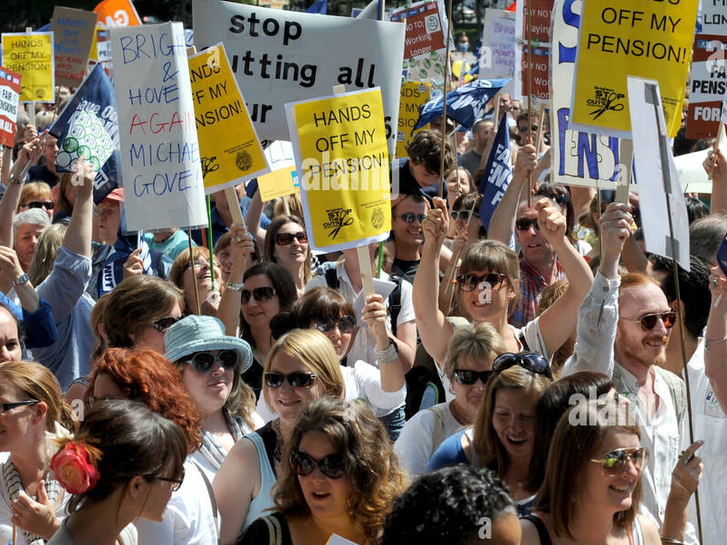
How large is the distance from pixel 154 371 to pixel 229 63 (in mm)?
3109

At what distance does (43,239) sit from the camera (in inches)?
275

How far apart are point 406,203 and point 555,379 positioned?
3.01 m

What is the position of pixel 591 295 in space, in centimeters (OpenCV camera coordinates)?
(83, 8, 477)

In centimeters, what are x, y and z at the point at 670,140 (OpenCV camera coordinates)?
(114, -49, 481)

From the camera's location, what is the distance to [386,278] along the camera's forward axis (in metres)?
6.84

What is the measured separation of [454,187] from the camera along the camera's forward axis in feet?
29.5

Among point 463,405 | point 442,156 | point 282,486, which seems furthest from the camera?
point 442,156

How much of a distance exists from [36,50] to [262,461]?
36.4 ft

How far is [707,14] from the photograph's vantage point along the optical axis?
43.2ft

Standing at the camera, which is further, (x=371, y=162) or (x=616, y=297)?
(x=371, y=162)

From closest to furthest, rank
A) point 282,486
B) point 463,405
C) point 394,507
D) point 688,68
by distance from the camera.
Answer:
point 394,507
point 282,486
point 463,405
point 688,68

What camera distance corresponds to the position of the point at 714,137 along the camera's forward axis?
37.8 ft

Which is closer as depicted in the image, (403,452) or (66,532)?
(66,532)

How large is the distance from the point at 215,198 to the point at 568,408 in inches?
223

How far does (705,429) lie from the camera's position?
4.81 metres

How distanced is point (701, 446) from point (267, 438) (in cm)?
151

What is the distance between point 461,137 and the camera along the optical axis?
13.4 metres

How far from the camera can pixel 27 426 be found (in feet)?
13.8

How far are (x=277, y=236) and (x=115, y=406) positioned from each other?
3.50 m

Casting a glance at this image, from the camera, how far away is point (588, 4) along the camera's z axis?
242 inches

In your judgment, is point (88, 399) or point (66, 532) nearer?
point (66, 532)

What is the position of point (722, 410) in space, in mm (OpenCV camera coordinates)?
(1271, 488, 4651)
